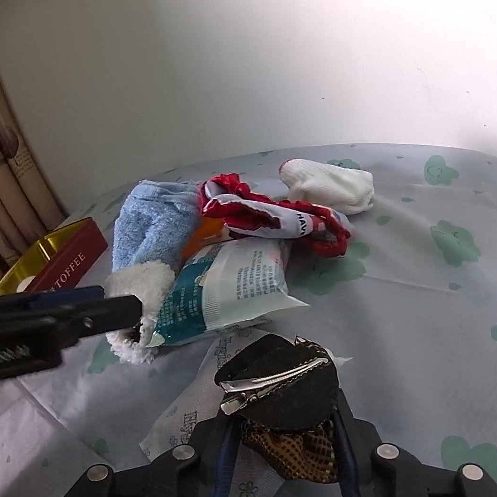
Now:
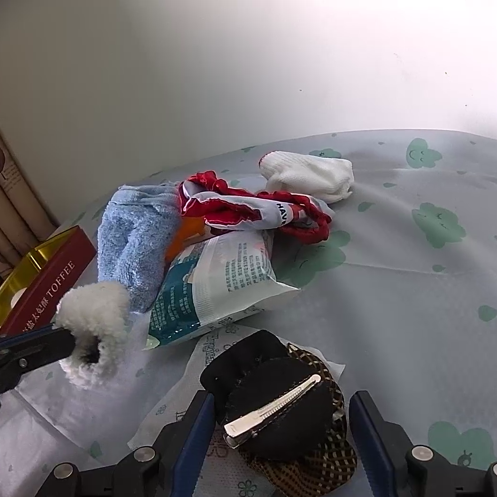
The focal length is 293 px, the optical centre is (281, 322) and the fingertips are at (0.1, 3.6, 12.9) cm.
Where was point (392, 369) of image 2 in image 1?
[407, 383]
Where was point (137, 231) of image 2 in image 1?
[156, 227]
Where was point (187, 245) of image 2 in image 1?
[204, 245]
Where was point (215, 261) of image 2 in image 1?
[228, 266]
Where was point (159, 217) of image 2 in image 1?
[179, 215]
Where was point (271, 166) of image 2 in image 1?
[292, 174]
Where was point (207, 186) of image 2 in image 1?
[229, 189]
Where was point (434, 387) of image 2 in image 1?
[447, 402]
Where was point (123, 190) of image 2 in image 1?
[144, 184]
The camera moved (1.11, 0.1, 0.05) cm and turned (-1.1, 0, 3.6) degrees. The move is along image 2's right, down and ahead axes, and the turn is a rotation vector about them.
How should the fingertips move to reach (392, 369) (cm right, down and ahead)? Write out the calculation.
Same point in image 1: (407, 383)
Lens distortion: too large to triangulate
Depth ~ 13.7 cm
Right of the camera ~ 5.5 cm
Down from the camera ~ 2.3 cm
From the fingertips = (right, down, depth) - fingertips = (5.5, 2.3, 13.7) - (0.1, 3.6, 12.9) = (5.4, -1.3, 0.8) cm
Is that point where the fingertips would close? no
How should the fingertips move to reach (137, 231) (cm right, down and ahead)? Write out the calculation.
Same point in image 1: (156, 227)
Lens distortion: too large to triangulate
Depth ~ 20.2 cm
Right of the camera ~ -11.3 cm
Down from the camera ~ -7.1 cm
From the fingertips = (right, down, depth) - fingertips = (-11.3, -7.1, 20.2) - (0.1, 3.6, 12.9) = (-11.4, -10.7, 7.3) cm
Is that point where the fingertips would close? no
